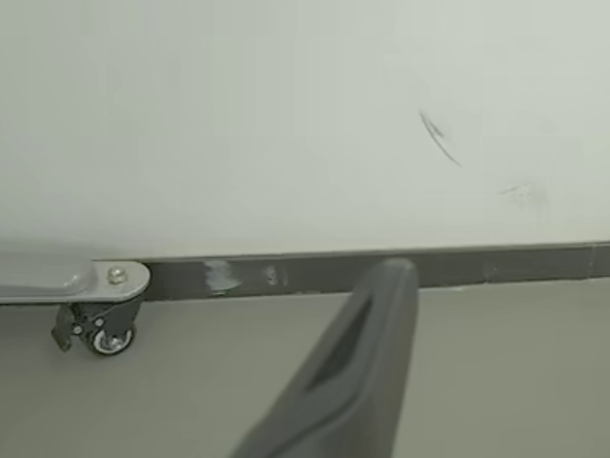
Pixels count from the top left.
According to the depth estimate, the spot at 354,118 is 659 mm from the camera.
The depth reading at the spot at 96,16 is 630 mm.
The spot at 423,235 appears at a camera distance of 727 mm.
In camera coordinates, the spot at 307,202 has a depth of 716 mm.
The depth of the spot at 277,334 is 738 mm.
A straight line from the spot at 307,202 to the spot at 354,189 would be 43 mm long.
